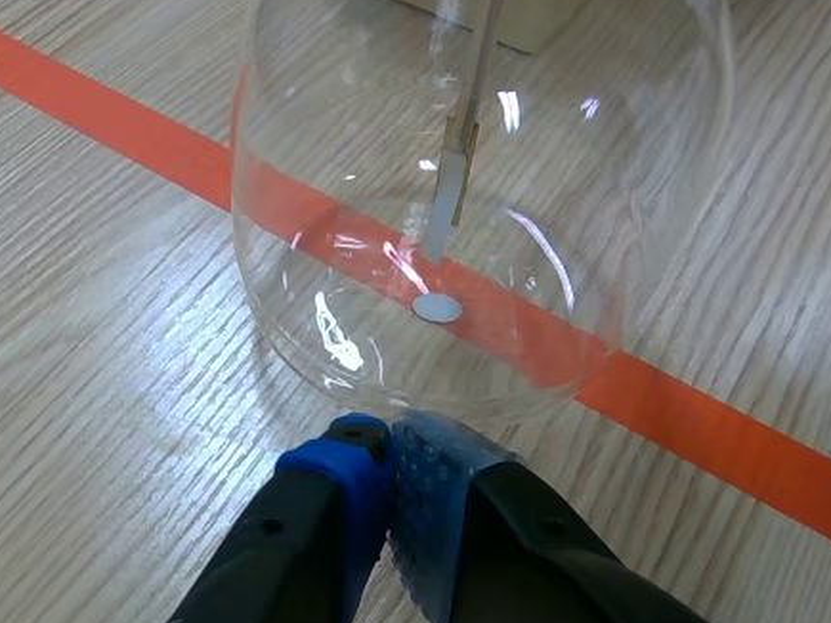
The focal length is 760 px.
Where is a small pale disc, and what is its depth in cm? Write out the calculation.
Position in the image: (432, 306)
Opposite edges: (413, 308), (461, 308)
Apparent span = 461 - 413 = 48 px
True span ≈ 1.2 cm
Distance = focal length · true span / apparent span = 760 · 1.2 / 48 = 19.0 cm
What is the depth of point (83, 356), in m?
0.181
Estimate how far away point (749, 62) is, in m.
0.242
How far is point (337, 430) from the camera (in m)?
0.120
